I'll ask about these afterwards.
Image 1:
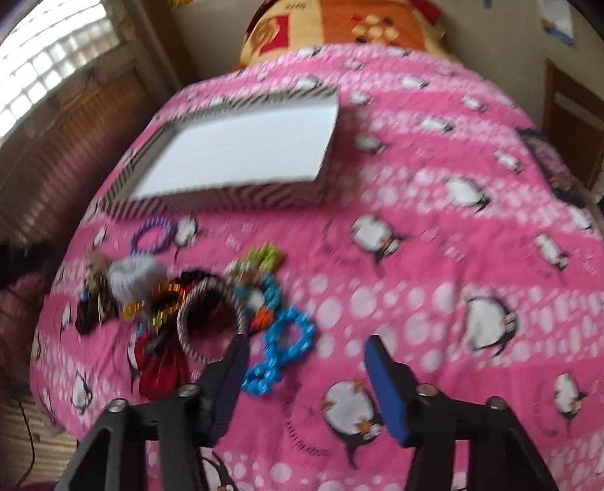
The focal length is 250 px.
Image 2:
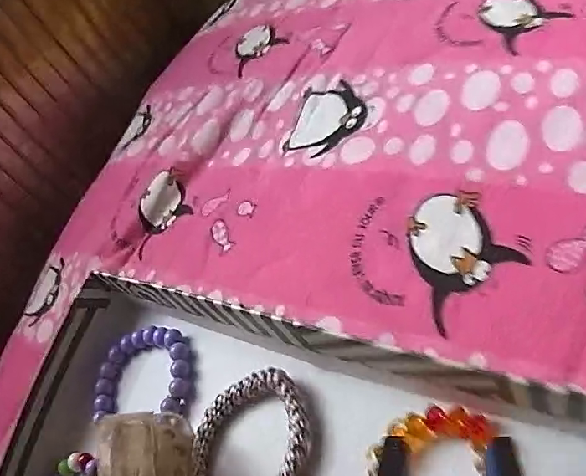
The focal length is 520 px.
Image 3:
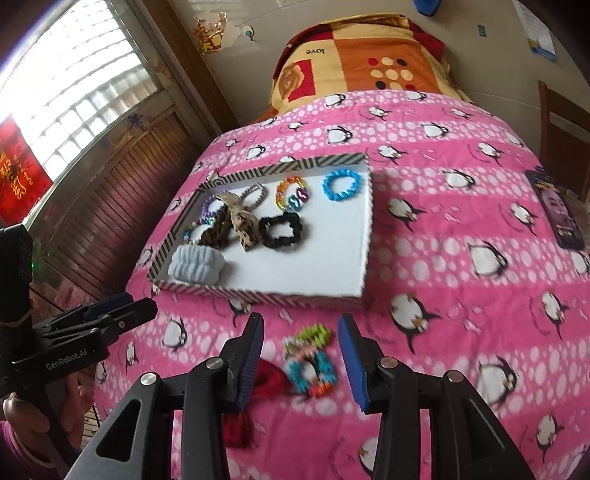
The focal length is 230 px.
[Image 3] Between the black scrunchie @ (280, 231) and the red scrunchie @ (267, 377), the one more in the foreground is the red scrunchie.
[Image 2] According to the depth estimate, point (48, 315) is 31.8 cm from the camera.
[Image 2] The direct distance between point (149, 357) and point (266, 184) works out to 10.7 cm.
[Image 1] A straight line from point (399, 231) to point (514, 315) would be 12.2 cm long.
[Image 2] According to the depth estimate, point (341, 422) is 17.0 cm from the camera.
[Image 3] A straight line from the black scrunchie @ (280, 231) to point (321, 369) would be 18.8 cm long.
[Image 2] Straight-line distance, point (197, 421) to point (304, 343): 7.1 cm.
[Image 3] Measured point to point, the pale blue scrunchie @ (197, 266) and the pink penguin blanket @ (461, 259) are 31.8 cm apart.
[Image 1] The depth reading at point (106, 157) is 51.8 cm.
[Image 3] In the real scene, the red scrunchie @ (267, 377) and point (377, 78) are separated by 65.5 cm, point to point.
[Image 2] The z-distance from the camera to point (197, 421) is 20.8 cm.
